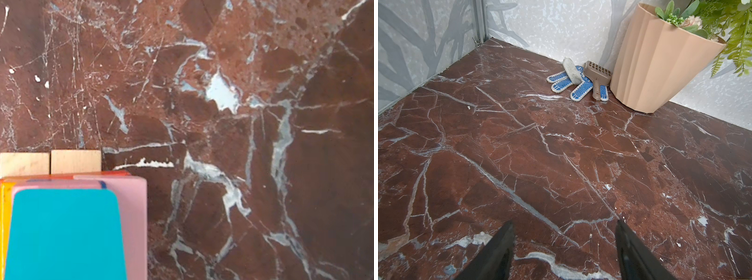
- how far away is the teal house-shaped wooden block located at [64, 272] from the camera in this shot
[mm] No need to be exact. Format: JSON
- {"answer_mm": 84}
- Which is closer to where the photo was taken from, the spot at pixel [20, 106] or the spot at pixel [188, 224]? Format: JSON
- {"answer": "spot at pixel [20, 106]"}
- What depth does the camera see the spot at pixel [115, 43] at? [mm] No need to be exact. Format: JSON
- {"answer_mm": 187}
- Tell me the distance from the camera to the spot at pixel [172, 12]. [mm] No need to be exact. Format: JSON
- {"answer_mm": 198}
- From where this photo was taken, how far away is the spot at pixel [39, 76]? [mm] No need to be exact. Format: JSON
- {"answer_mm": 173}
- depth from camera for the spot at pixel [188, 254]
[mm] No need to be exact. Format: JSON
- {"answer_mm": 198}
